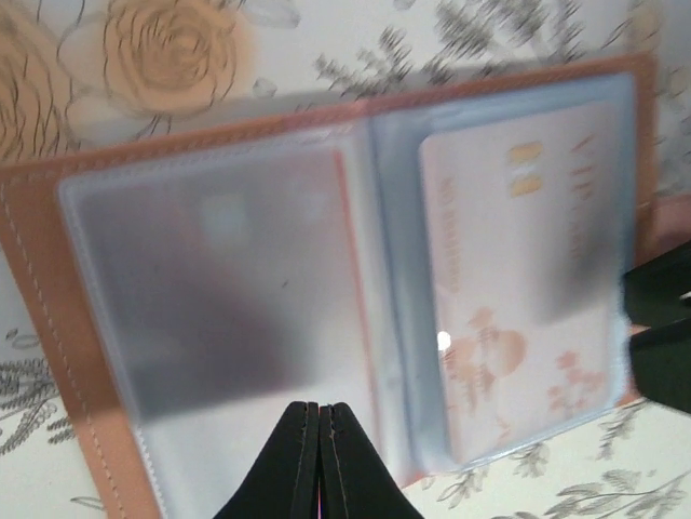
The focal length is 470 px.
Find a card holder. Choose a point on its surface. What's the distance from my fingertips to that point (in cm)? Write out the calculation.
Where the fingertips would meet: at (320, 427), depth ≈ 9.5 cm
Card holder: at (228, 256), depth ≈ 9.8 cm
Forward = object depth - fingertip depth = 9.8 - 9.5 = 0.3 cm
Right of the fingertips ≈ -1.9 cm
Down from the fingertips ≈ -3.5 cm
Distance = sqrt(forward^2 + right^2 + down^2) = sqrt(0.3^2 + (-1.9)^2 + (-3.5)^2) = 4.0 cm
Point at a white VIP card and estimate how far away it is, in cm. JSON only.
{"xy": [520, 175], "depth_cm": 10.9}
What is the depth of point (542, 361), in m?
0.124
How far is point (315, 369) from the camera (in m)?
0.110
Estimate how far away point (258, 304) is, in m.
0.103
